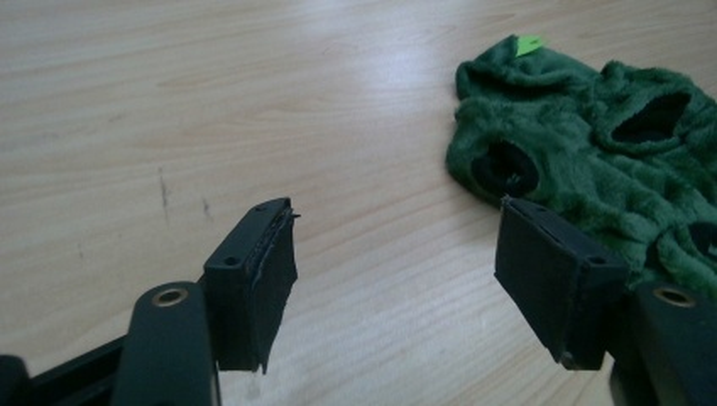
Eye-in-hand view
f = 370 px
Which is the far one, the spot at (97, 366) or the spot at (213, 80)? spot at (213, 80)
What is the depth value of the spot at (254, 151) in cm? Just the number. 23
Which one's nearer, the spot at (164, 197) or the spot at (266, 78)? spot at (164, 197)
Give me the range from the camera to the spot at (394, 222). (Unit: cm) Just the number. 21
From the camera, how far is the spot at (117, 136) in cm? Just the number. 23
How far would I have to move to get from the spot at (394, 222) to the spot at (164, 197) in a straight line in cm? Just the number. 13
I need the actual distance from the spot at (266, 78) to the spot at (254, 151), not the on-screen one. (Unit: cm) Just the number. 7
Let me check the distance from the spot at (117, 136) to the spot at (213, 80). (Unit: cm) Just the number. 8
